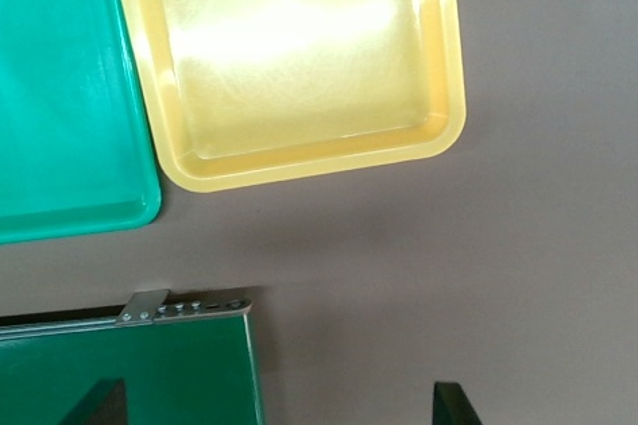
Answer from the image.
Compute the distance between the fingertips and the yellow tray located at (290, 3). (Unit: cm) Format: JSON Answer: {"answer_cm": 36.3}
